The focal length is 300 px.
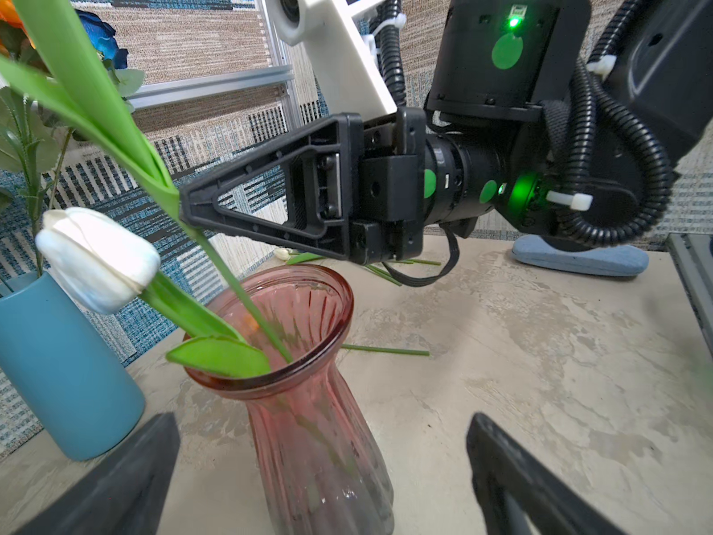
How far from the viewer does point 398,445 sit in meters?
0.321

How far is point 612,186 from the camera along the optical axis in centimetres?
18.9

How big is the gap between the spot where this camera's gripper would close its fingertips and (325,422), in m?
0.094

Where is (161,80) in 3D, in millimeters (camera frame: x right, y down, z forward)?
(-364, -324, 505)

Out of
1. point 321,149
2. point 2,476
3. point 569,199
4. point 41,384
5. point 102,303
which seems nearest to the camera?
point 102,303

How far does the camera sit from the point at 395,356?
1.384ft

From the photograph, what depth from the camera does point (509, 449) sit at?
0.085 m

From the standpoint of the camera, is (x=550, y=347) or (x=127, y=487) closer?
(x=127, y=487)

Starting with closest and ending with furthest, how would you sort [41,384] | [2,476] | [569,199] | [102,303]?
[102,303], [569,199], [41,384], [2,476]

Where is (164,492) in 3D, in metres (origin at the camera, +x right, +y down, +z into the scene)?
(-0.056, 0.061, 0.082)

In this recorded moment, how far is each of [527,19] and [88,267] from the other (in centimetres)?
23.0

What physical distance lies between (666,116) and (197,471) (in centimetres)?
46.9

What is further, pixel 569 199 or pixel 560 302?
pixel 560 302

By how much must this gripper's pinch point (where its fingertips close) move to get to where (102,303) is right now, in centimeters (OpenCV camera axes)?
(-8.5, -3.5, 1.0)

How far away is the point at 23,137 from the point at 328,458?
0.356 meters

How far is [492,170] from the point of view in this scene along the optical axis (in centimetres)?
20.5

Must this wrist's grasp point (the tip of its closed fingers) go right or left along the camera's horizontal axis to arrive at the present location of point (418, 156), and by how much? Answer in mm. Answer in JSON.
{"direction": "right", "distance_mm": 40}

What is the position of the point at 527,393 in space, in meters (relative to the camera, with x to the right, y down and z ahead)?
(0.180, 0.126, 0.354)

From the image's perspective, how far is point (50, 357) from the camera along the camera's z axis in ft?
0.944

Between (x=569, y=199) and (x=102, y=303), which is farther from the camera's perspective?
(x=569, y=199)

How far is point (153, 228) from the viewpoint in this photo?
0.532 meters

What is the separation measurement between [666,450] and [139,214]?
2.414ft

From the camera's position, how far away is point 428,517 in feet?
0.880

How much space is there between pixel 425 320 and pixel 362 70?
37.6 cm

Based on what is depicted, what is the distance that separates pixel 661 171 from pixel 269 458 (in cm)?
26.4

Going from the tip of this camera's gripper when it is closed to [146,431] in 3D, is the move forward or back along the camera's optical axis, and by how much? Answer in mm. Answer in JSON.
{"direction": "back", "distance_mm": 19}

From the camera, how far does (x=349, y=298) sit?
16.4 centimetres
